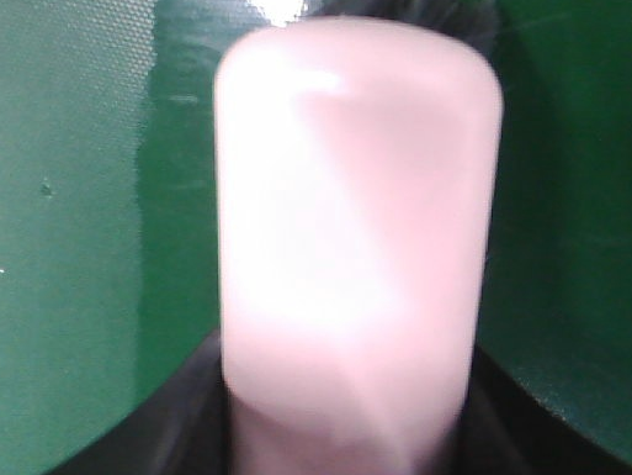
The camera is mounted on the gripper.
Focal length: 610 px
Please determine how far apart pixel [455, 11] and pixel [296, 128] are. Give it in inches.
Just about 2.1 in.
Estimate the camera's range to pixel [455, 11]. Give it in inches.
Estimated at 4.6 in.
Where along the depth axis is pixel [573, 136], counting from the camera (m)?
Somewhere near 0.122 m.
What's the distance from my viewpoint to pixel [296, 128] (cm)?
It's 8.3 cm away.
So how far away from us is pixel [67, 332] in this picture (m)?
It's about 0.166 m away.
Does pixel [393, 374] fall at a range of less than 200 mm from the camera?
Yep.
